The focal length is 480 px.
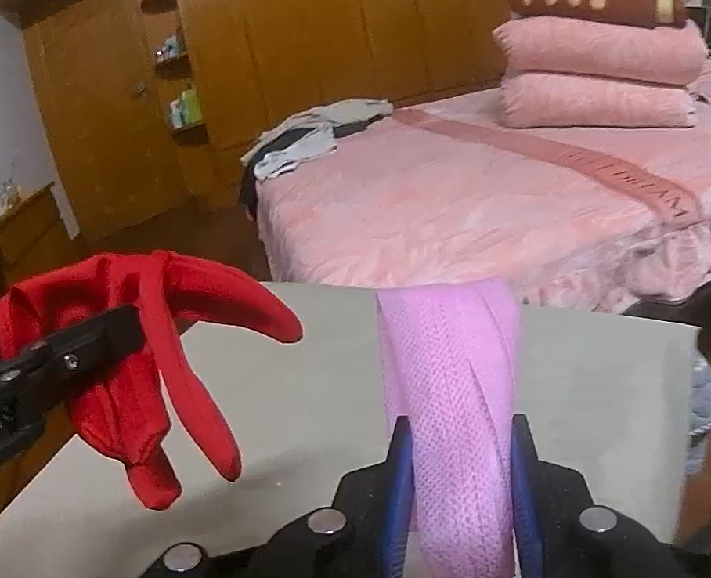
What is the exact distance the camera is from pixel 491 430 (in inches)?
4.17

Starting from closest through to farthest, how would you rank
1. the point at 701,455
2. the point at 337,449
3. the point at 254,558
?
the point at 254,558 → the point at 337,449 → the point at 701,455

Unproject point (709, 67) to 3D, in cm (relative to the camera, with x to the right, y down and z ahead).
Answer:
(147.2, -101.2, 151.3)

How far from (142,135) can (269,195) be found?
2.587 meters

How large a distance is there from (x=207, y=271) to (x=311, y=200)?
976mm

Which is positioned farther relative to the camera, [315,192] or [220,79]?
[220,79]

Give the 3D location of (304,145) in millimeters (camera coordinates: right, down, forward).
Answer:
(-197, -510, 1673)

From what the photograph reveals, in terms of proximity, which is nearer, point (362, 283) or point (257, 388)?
point (257, 388)

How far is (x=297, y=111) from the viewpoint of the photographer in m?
3.090

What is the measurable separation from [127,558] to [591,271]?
75.4 cm

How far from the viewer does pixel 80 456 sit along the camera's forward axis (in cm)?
45.5

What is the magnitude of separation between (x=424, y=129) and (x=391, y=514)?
1621 millimetres

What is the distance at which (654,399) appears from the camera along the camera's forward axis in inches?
12.67

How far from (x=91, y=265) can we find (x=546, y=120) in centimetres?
135.5

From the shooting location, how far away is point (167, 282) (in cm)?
17.0

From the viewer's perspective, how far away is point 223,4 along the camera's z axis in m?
2.634

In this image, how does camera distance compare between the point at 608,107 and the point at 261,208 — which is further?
the point at 261,208

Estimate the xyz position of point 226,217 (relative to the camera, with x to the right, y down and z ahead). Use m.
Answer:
(-0.855, -0.463, 3.060)

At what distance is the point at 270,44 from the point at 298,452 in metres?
3.046

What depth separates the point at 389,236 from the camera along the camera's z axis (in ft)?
2.727

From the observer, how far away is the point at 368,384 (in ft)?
1.446

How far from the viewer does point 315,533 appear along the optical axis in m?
0.079

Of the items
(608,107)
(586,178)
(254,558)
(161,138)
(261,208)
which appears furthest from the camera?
(161,138)
